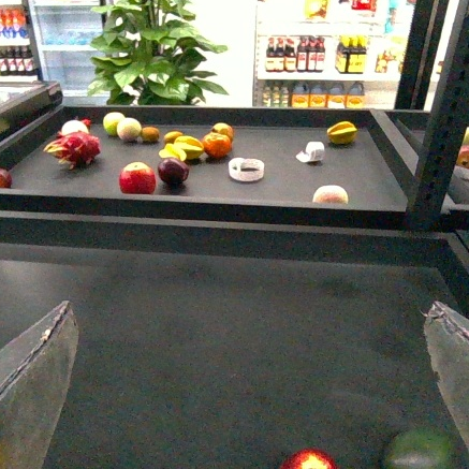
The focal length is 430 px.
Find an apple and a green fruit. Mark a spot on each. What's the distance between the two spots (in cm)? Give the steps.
Apple: pixel (137, 178), depth ≈ 107.3 cm
Green fruit: pixel (414, 442), depth ≈ 49.1 cm
Gap in the image plane ≈ 54.7 cm
Depth gap = 107.3 - 49.1 = 58.2 cm
Straight-line distance = sqrt(gap in the image plane^2 + depth gap^2) = sqrt(54.7^2 + 58.2^2) = 79.9 cm
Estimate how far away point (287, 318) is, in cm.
73.0
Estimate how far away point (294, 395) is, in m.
0.60
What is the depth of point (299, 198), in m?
1.09
